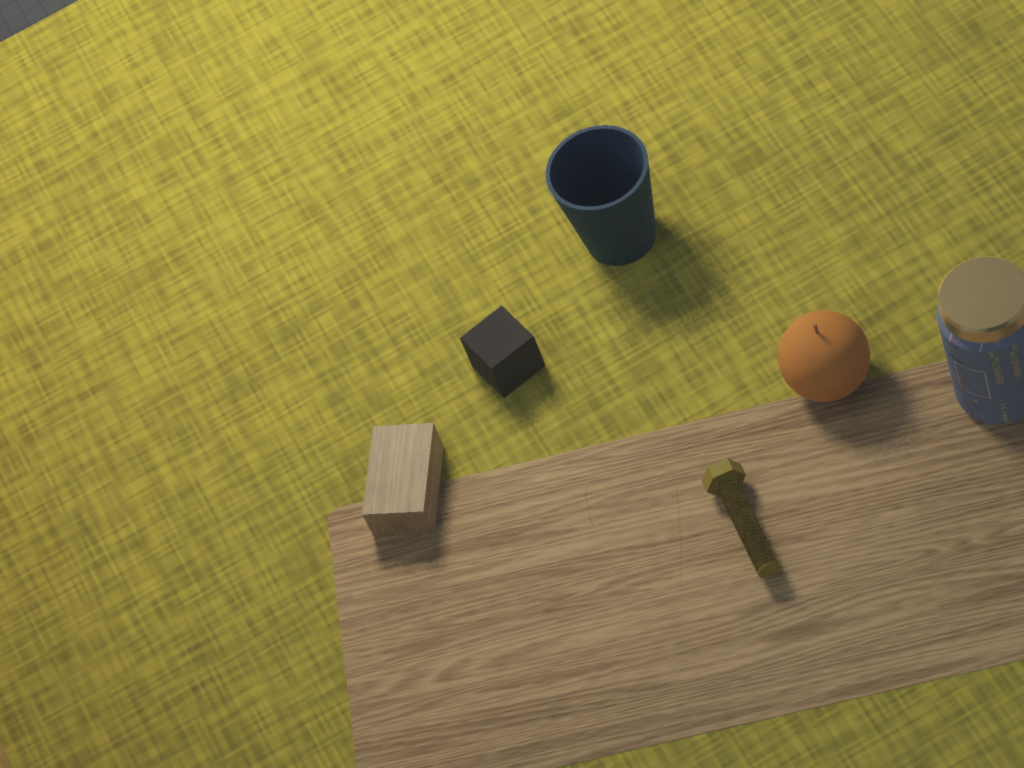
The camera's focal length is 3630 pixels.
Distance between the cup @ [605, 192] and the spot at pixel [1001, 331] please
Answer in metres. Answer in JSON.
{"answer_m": 0.36}
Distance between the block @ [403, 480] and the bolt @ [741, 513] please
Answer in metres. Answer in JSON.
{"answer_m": 0.24}
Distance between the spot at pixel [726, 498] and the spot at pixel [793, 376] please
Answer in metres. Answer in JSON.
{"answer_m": 0.09}
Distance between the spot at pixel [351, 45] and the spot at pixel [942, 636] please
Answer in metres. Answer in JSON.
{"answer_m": 0.70}
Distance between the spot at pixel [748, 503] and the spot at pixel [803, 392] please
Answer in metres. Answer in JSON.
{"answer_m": 0.09}
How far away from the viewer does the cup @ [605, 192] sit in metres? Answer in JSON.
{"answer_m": 2.57}
